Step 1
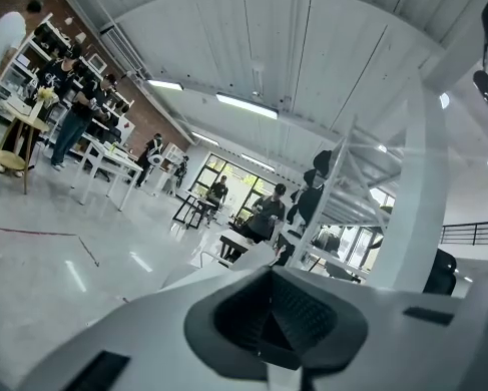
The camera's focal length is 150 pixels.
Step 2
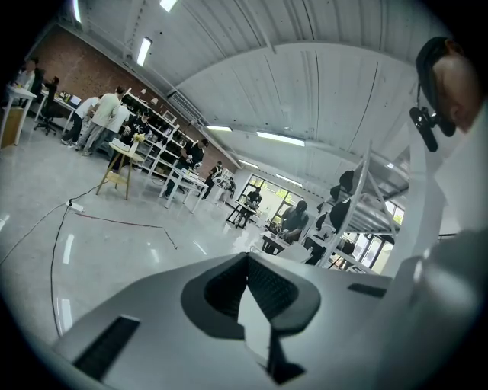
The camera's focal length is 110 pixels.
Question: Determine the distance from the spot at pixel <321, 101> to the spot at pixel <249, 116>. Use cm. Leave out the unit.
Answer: 186

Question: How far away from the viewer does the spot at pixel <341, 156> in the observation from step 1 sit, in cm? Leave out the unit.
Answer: 79

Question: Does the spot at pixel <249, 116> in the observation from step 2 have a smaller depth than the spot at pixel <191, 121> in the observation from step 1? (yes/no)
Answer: yes

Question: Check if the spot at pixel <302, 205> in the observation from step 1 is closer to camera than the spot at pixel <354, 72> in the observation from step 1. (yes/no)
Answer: yes

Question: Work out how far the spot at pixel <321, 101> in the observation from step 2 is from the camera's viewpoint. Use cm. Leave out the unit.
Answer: 128

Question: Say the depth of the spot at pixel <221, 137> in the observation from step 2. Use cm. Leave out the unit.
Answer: 480

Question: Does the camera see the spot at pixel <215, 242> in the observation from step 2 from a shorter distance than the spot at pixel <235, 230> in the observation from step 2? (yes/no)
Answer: yes

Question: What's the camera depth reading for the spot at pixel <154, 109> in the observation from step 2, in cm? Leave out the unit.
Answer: 255

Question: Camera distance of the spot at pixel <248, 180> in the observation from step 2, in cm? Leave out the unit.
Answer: 493

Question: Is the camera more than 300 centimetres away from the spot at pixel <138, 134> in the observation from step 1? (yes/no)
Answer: yes

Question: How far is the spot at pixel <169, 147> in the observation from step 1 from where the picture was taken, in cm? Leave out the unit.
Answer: 464

